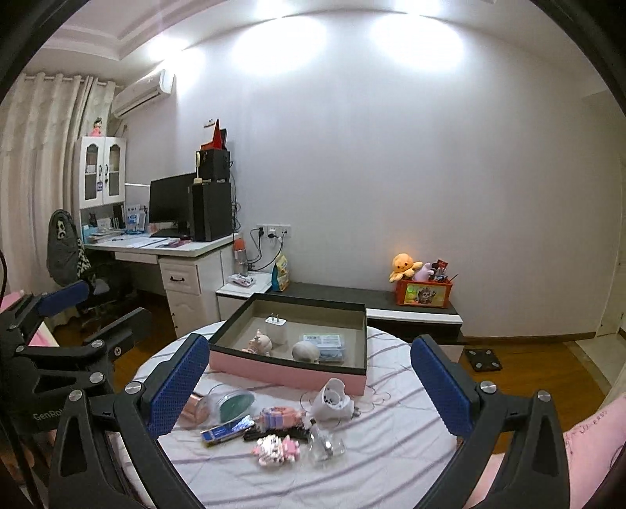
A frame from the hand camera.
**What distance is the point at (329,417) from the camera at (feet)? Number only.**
0.9

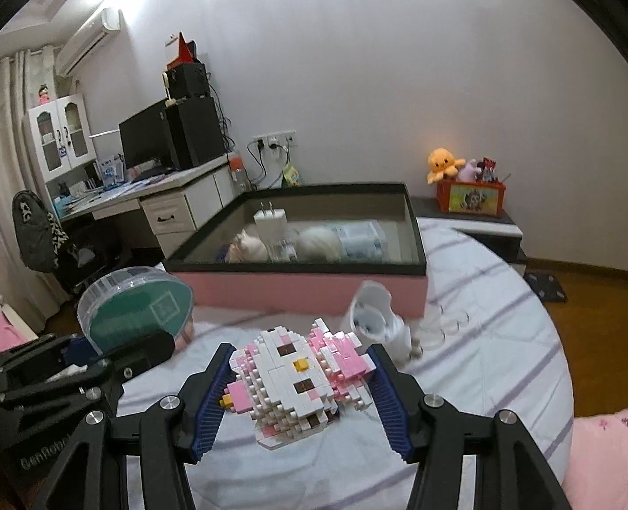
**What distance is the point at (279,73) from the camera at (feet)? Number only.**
3.9

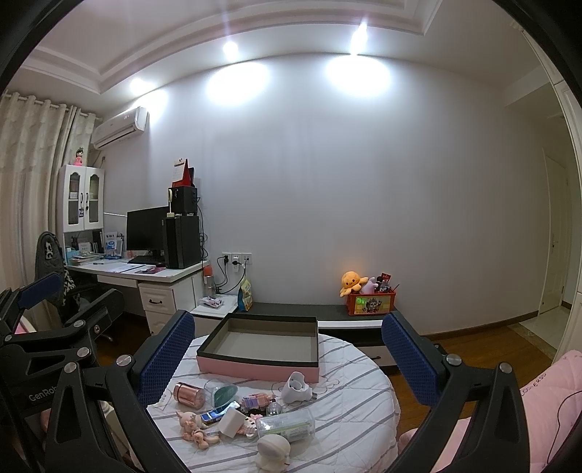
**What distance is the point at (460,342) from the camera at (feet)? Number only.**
4.7

